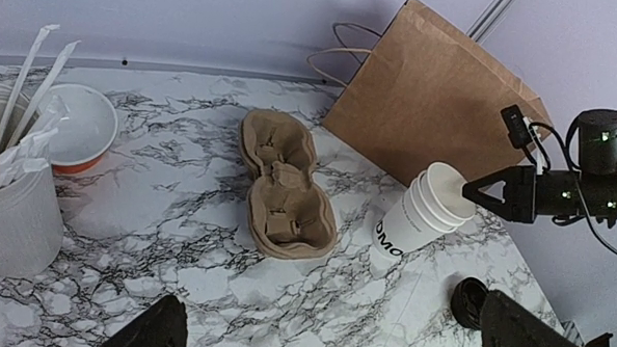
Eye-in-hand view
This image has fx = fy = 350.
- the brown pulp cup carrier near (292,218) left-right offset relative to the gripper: 49 mm left
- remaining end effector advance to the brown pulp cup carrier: 292 mm
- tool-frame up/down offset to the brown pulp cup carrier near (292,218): 194 mm down
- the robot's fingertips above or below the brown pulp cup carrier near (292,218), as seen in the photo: below
